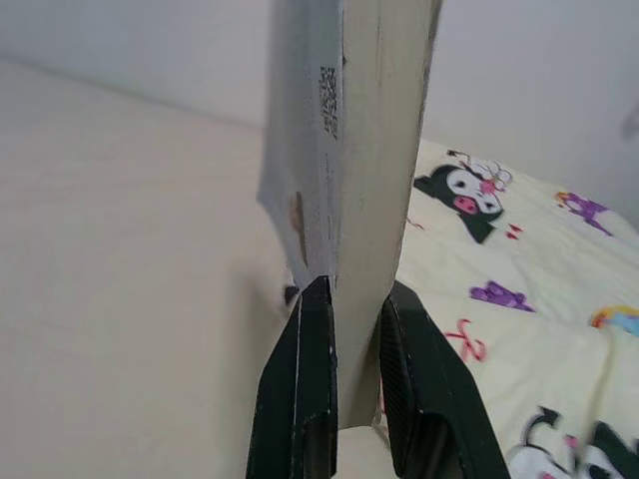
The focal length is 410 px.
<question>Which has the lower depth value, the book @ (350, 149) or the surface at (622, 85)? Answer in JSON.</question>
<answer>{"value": "book @ (350, 149)"}</answer>
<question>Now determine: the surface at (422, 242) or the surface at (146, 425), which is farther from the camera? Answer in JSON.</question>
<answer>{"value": "surface at (422, 242)"}</answer>
